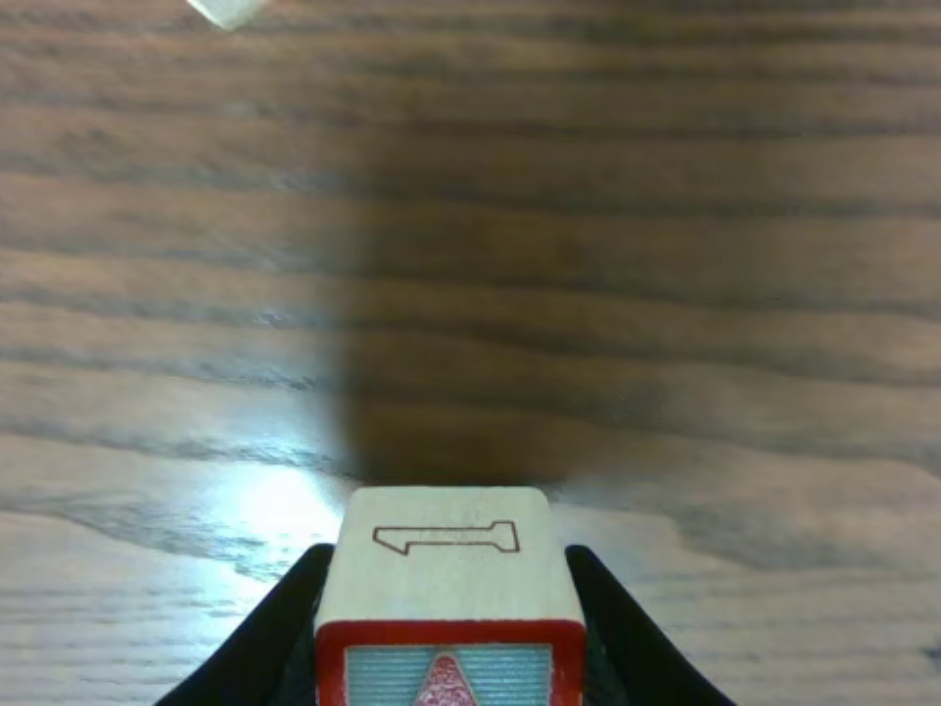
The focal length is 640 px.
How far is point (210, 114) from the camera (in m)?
0.10
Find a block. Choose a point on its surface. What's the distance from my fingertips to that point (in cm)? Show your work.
Where the fingertips would meet: pixel (439, 579), depth ≈ 9.5 cm
Block: pixel (447, 618), depth ≈ 7.0 cm
Forward = object depth - fingertip depth = 7.0 - 9.5 = -2.5 cm
Right of the fingertips ≈ 0.1 cm
Down from the fingertips ≈ -0.5 cm
Total distance = sqrt(forward^2 + right^2 + down^2) = sqrt((-2.5)^2 + 0.1^2 + (-0.5)^2) = 2.6 cm
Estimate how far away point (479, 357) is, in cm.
10.7
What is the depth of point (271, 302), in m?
0.11
